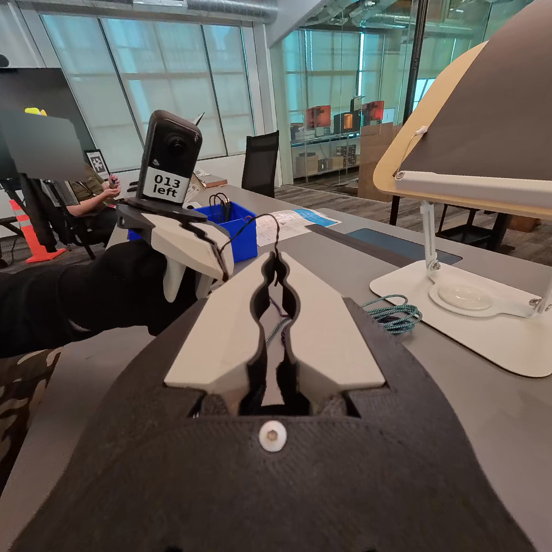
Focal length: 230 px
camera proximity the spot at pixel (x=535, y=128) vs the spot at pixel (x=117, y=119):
the spot at pixel (x=535, y=128)
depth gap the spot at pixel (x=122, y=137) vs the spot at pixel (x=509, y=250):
226.5cm
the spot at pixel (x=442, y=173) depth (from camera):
28.8cm
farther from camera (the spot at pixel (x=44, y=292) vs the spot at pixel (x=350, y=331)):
the spot at pixel (x=44, y=292)
